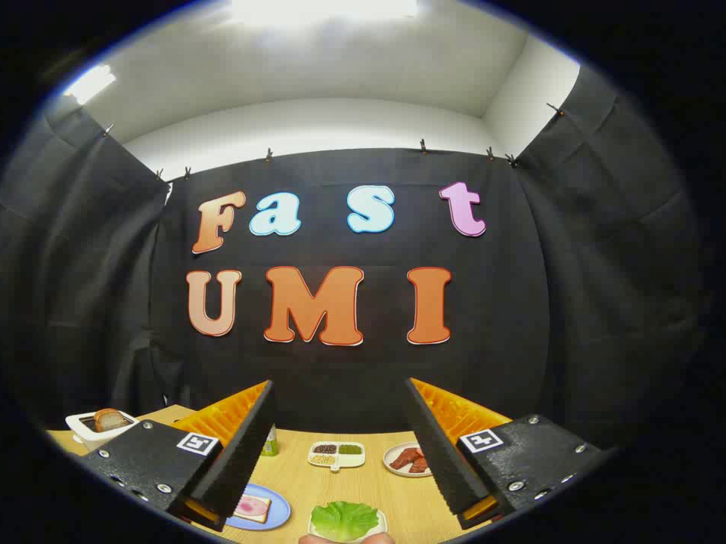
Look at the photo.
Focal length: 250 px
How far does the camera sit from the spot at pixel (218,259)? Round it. Close to 0.96 m.
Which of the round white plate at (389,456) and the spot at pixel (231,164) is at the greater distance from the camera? The spot at pixel (231,164) is the farther one.
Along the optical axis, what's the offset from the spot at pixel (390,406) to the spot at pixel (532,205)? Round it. The gap is 0.23 m.
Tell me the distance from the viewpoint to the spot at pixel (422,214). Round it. The spot at pixel (422,214) sits about 0.99 m away.
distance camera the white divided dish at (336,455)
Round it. It's about 0.51 m away.
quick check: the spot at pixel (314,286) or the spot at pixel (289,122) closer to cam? The spot at pixel (314,286), by the look of it.
